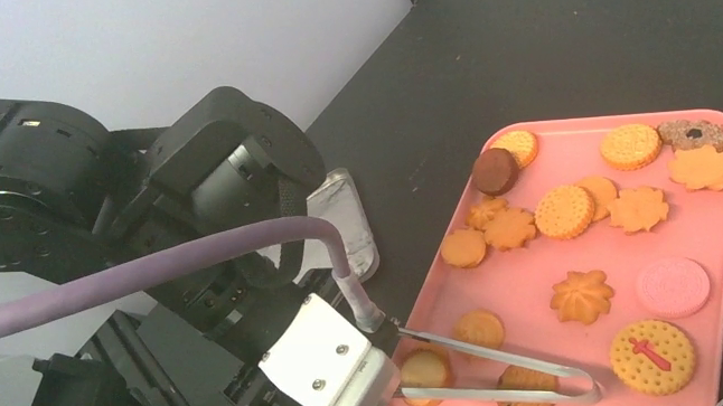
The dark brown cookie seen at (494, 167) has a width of 4.3 centimetres.
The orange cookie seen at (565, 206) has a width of 4.5 centimetres.
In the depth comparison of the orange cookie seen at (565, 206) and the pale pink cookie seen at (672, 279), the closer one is the pale pink cookie.
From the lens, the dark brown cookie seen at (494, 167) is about 44.1 centimetres away.
